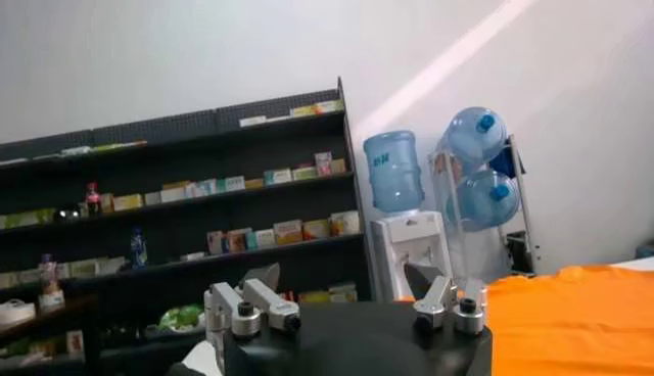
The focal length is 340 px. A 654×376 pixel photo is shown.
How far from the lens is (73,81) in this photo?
191.8 cm

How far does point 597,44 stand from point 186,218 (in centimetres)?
258.6

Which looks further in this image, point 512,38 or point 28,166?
point 512,38

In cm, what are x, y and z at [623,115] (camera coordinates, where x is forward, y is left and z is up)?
(196.3, -174.2, 45.5)

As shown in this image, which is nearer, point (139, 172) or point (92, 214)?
point (92, 214)

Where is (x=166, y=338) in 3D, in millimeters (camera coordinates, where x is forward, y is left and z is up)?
(1641, 791, -711)

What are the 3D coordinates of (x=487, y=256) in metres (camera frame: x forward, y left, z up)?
(1.939, -0.928, -0.366)

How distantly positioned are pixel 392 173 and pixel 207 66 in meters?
1.218

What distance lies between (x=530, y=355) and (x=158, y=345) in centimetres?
166.1

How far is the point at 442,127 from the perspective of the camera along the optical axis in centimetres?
193.7

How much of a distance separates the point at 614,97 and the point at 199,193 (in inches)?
95.17

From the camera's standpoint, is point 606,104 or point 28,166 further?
point 606,104

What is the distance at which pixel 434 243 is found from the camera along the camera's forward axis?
5.144 ft

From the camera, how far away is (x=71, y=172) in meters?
1.879

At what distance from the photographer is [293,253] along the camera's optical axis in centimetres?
187.0

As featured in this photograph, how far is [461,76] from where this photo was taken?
1.940m

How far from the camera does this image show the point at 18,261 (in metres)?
1.885

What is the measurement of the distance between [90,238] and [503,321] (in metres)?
2.121

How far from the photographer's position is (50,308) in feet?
4.614

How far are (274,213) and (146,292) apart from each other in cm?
82.7

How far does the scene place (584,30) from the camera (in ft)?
6.420
